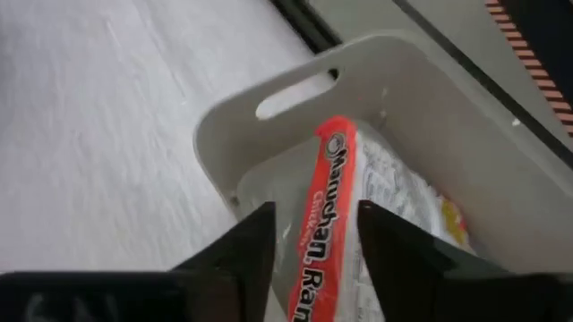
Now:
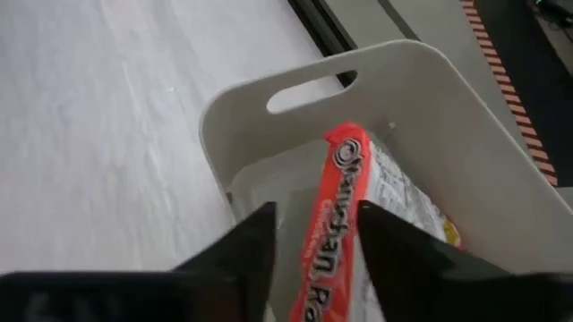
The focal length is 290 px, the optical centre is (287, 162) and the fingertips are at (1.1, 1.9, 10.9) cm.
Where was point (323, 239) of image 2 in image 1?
[316, 227]
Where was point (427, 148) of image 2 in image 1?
[419, 132]
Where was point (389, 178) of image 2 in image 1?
[377, 165]
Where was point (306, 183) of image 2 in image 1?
[301, 179]
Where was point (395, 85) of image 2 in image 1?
[379, 76]
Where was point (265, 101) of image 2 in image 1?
[254, 109]
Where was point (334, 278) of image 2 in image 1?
[326, 261]
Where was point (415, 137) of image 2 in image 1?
[407, 122]
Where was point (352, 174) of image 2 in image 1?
[339, 165]
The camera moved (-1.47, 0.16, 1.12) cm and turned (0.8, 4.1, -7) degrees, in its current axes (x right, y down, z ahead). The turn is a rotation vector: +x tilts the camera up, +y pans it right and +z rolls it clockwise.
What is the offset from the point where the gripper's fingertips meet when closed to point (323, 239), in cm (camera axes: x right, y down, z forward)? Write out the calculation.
In image 1: (316, 227)
Lens distortion: small
Without the rotation = (316, 227) rotated by (-0.8, -4.1, 7) degrees = (287, 233)
Disparity in x = 287 − 323 = -36 px
Pixels from centre = 287 − 287 = 0 px
Depth = (focal length × move right − pixels from centre × move ahead) / disparity = (290 × (-1.47) − 0 × 1.12) / (-36) = (-426.3 − 0) / (-36) = -426.3 / (-36) = 11.8 cm
Right of the camera = (x − centre x) × depth / focal length = (323 − 287) × 11.8 / 290 = 1.5 cm
Down from the camera = (y − centre y) × depth / focal length = (239 − 162) × 11.8 / 290 = 3.1 cm
Offset = (right, down, depth) − fingertips = (1.5, 3.1, 11.8) − (1.1, 1.9, 10.9) = (0.4, 1.2, 0.9) cm
Between the fingers? maybe
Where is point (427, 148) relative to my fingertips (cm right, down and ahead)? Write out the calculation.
In image 1: (419, 132)
Lens distortion: small
Without the rotation = (419, 132) rotated by (-0.8, -4.1, 7) degrees = (397, 151)
Disparity in x = 397 − 427 = -30 px
Pixels from centre = 397 − 287 = 110 px
Depth = (focal length × move right − pixels from centre × move ahead) / disparity = (290 × (-1.47) − 110 × 1.12) / (-30) = (-426.3 − 123.2) / (-30) = -549.5 / (-30) = 18.3 cm
Right of the camera = (x − centre x) × depth / focal length = (427 − 287) × 18.3 / 290 = 8.8 cm
Down from the camera = (y − centre y) × depth / focal length = (148 − 162) × 18.3 / 290 = -0.9 cm
Offset = (right, down, depth) − fingertips = (8.8, -0.9, 18.3) − (1.1, 1.9, 10.9) = (7.7, -2.8, 7.4) cm
Between the fingers? no
